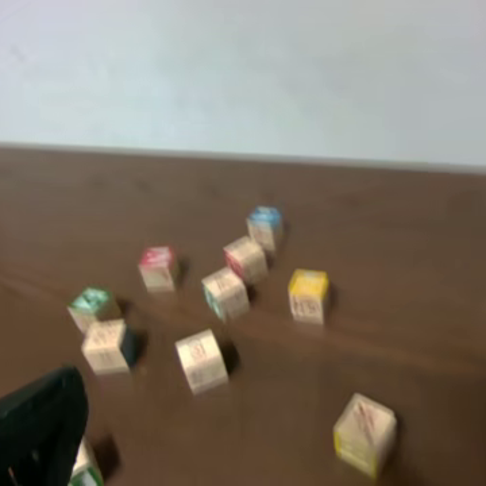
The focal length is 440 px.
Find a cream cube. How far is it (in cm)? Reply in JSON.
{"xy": [224, 289], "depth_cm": 39.5}
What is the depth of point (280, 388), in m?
0.34
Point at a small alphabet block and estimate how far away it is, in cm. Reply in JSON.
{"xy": [366, 427], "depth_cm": 27.9}
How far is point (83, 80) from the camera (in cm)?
68.9
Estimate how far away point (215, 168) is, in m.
0.66
